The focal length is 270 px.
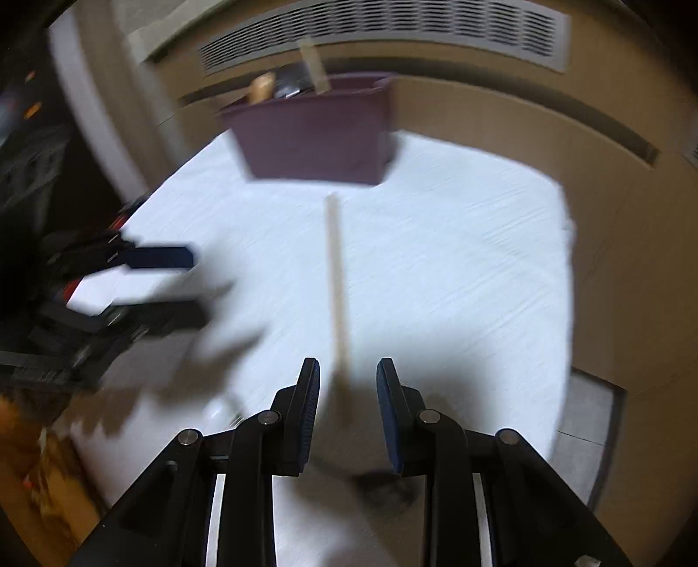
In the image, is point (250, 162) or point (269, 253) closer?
point (269, 253)

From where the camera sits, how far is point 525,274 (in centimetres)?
19.3

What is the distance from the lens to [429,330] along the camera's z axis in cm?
18.2

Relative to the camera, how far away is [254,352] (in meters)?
0.189

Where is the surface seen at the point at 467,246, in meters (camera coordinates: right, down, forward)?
(0.105, -0.044, 0.216)

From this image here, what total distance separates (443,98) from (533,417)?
35.9 centimetres

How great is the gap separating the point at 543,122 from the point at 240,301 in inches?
15.69

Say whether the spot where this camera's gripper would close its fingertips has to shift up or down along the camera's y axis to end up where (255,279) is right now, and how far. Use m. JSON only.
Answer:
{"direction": "up", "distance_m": 0.051}

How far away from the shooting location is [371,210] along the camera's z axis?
25.3 centimetres

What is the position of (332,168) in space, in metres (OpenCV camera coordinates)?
(-0.016, -0.142, 0.273)

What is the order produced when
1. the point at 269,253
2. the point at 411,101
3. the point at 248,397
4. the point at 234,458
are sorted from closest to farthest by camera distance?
the point at 234,458
the point at 248,397
the point at 269,253
the point at 411,101

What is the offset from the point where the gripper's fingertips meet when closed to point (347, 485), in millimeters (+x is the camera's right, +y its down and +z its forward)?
(-1, 77, 4)

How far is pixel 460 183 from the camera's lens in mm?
262

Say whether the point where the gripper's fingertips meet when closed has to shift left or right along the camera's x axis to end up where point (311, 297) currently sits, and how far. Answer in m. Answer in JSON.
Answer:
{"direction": "left", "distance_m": 0.029}

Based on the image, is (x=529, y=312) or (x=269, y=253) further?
(x=269, y=253)

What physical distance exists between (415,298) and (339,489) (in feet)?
0.469

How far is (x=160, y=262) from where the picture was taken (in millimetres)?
151

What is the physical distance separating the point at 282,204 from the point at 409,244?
147 millimetres

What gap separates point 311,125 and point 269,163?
3.29 inches

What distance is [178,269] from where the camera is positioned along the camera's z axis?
0.162 meters

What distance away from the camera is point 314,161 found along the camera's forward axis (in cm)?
27.0

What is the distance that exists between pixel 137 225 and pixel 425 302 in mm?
434

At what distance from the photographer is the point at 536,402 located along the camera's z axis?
0.141 metres

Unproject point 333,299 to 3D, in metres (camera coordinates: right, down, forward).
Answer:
(-0.010, 0.002, 0.205)

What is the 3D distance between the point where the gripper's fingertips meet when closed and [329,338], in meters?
0.062

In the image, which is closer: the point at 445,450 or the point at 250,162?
the point at 445,450

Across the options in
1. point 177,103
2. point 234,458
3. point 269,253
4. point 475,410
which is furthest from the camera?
point 177,103
